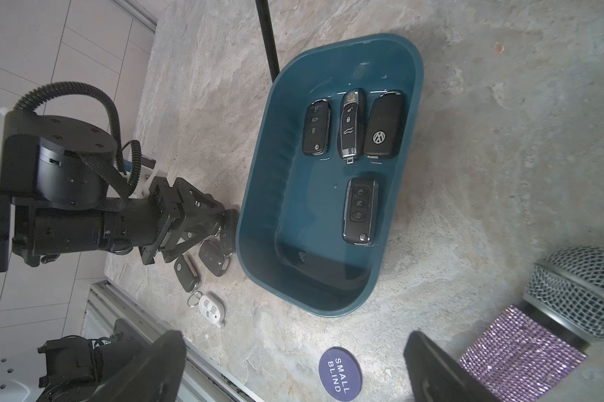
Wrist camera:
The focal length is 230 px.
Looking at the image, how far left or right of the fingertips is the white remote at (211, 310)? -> About 132 millimeters to the left.
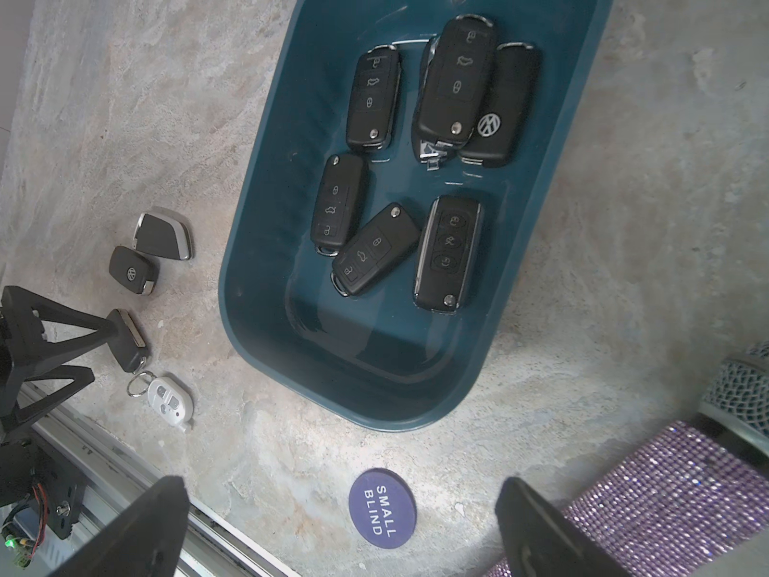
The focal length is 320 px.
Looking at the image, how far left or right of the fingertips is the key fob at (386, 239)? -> About 29 millimeters to the right.
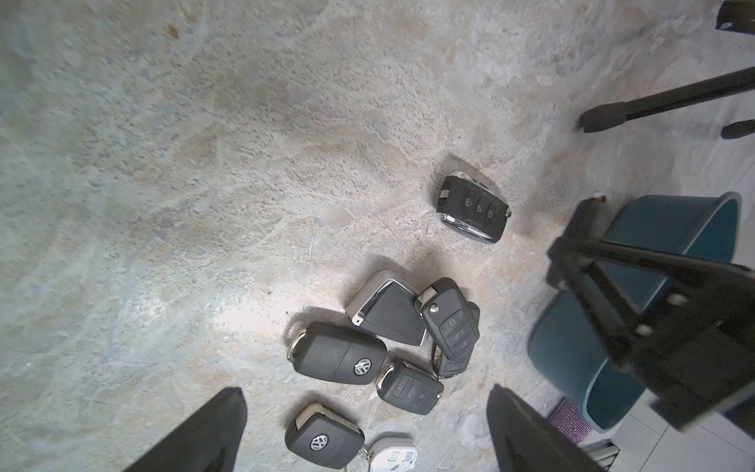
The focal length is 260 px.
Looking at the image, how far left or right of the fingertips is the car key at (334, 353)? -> About 21 millimeters to the left.
